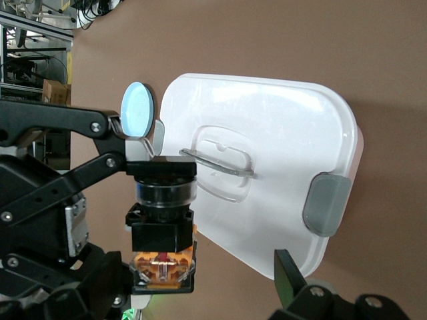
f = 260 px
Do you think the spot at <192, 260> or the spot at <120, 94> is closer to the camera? The spot at <192, 260>.
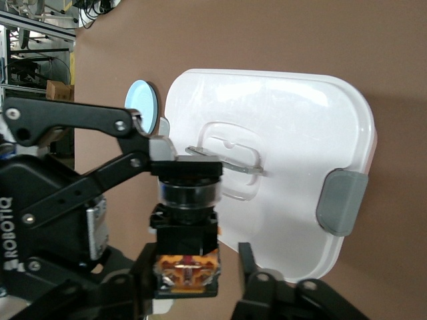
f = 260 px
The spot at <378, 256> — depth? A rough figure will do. ~37 centimetres.
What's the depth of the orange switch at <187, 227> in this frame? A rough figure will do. ~12 centimetres.
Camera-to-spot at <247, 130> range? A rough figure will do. ~34 centimetres.
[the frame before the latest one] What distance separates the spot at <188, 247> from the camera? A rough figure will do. ~15 centimetres.
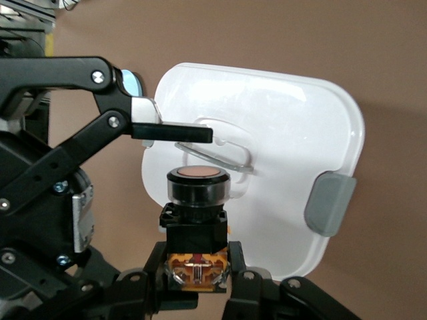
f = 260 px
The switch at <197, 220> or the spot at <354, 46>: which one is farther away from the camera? The spot at <354, 46>.
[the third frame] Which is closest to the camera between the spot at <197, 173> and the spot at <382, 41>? The spot at <197, 173>.
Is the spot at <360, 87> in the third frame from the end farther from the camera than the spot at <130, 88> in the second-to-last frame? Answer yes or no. No.
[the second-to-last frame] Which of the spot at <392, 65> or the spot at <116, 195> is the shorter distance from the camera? The spot at <392, 65>.
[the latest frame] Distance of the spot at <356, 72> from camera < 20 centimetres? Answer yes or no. No.
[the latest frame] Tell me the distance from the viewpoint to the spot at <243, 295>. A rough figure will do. ~10 centimetres.
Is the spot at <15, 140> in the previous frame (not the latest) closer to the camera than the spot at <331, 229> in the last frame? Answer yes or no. Yes.
